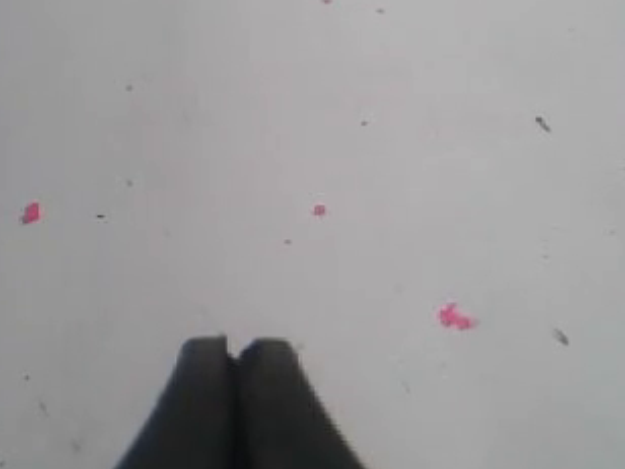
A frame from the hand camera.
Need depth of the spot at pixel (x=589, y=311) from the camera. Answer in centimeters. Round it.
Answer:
27 centimeters
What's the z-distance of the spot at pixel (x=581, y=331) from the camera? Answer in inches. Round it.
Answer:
10 inches
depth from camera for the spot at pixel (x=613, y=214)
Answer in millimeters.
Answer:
283 millimeters
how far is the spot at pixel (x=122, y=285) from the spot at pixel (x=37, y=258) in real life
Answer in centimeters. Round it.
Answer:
3 centimeters
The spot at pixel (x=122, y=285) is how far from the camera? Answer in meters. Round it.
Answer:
0.30 meters
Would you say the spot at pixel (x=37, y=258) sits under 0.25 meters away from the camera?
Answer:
no
